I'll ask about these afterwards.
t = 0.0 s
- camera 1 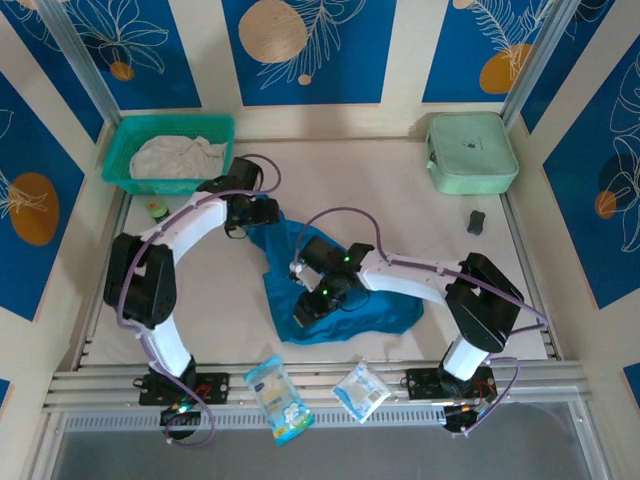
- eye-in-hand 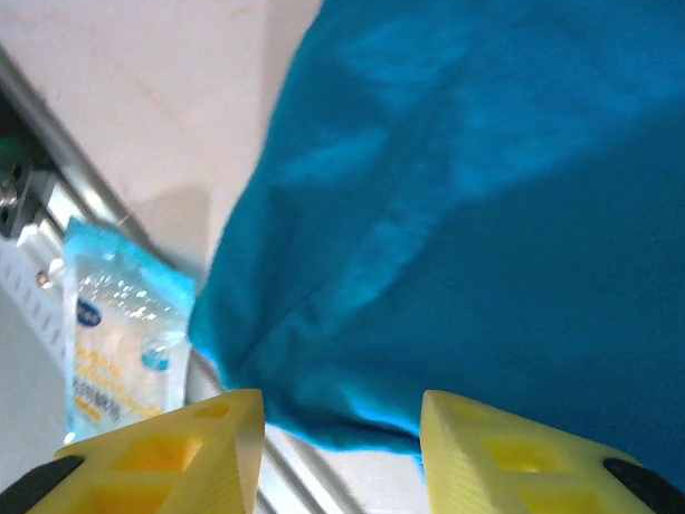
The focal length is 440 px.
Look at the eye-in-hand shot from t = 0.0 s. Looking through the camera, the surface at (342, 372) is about 129mm away.
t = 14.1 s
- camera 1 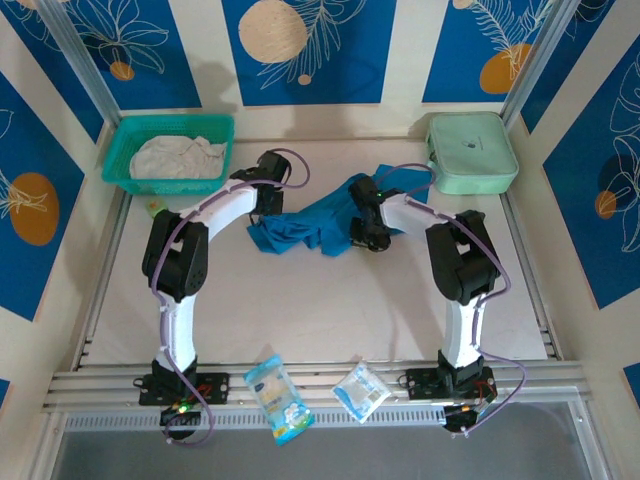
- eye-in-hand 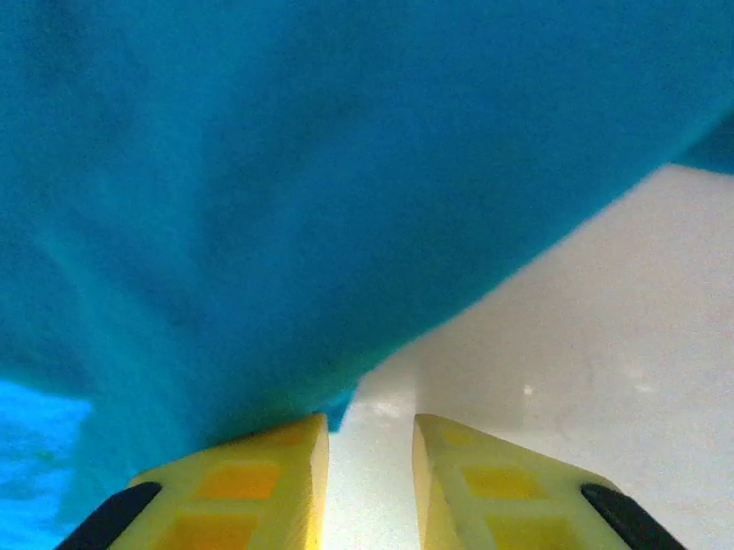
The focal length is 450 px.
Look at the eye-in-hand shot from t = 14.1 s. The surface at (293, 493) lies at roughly 63mm from the camera.
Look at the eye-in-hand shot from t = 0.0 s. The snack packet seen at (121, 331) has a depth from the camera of 212mm.
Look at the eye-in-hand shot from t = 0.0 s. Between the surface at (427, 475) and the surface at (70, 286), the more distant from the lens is the surface at (70, 286).
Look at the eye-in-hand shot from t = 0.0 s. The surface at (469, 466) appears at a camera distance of 63mm.
